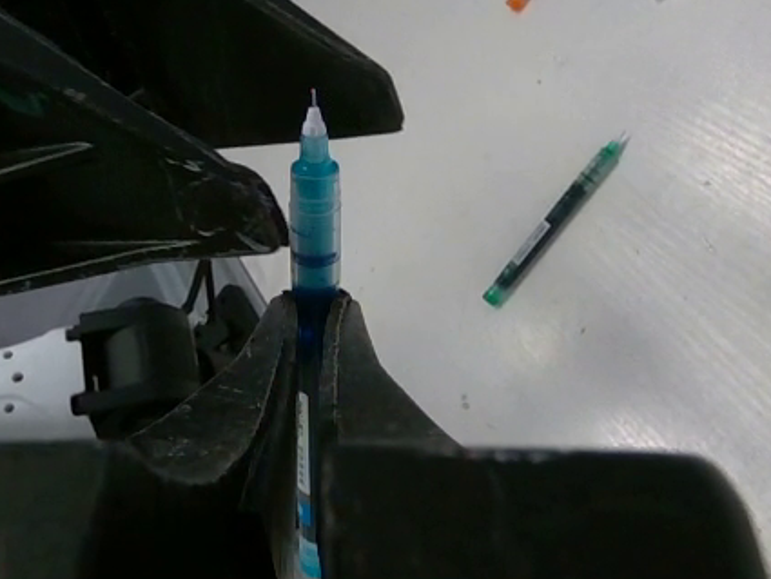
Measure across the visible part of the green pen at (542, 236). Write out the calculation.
Real size ≈ 12.2 cm
Edges: (488, 303), (625, 136)
Size in pixels = √((625 − 488)² + (303 − 136)²) = 216 px
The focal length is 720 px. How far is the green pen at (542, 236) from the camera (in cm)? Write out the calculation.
Distance = focal length × real size / size in pixels = 720 × 12.2 / 216 = 40.7 cm
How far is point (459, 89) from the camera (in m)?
0.488
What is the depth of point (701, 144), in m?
0.367
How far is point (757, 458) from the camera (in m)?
0.315
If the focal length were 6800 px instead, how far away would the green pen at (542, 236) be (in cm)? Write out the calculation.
Distance = focal length × real size / size in pixels = 6800 × 12.2 / 216 = 384.1 cm
